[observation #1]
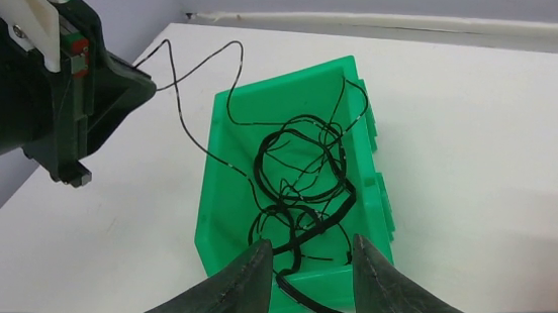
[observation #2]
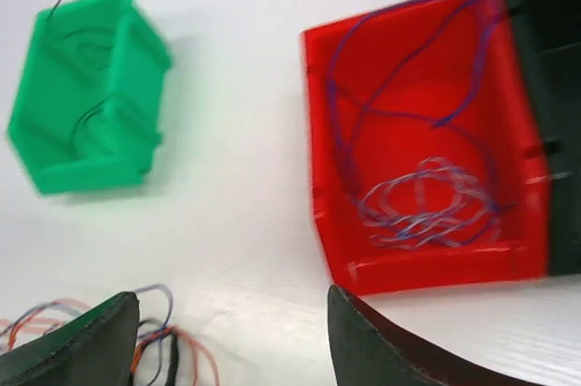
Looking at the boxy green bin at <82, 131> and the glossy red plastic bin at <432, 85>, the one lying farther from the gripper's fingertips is the boxy green bin.
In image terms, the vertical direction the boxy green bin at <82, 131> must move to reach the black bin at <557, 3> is up.
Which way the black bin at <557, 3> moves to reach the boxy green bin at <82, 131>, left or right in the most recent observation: left.
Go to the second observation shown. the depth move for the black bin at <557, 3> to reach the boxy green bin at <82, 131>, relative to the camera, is farther
